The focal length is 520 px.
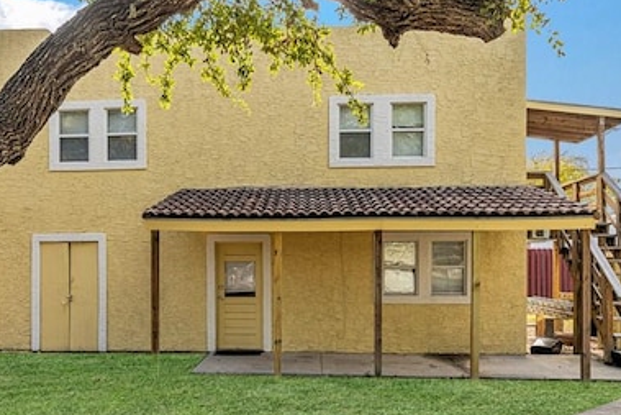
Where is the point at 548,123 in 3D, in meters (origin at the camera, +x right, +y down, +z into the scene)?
(4.85, -1.70, 11.22)

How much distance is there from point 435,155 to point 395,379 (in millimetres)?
4387

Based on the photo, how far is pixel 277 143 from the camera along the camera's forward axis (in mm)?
10060

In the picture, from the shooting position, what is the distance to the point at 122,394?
6571 mm

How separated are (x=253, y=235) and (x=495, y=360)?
487 centimetres

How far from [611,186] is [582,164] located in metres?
27.8

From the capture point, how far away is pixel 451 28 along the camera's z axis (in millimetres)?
5745

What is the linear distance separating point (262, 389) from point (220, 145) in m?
4.96

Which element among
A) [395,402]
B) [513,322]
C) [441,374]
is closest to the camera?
[395,402]

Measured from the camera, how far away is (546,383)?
7.75m

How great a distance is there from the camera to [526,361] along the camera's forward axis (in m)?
9.15

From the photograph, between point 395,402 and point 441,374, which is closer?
point 395,402

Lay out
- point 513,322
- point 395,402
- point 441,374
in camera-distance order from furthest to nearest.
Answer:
point 513,322
point 441,374
point 395,402

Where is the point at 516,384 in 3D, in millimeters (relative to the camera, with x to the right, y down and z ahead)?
(2956, 2567, 7601)

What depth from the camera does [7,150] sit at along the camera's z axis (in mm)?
4726

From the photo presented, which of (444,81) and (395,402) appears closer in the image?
(395,402)

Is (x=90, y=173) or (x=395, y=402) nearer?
(x=395, y=402)

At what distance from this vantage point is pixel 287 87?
1009 cm

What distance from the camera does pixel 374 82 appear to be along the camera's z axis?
10.1 m

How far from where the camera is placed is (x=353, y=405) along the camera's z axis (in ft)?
20.4

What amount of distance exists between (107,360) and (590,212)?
26.8ft

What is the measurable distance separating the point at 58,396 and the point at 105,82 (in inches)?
245

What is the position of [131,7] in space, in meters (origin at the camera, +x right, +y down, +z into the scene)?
(-1.80, -1.99, 5.15)
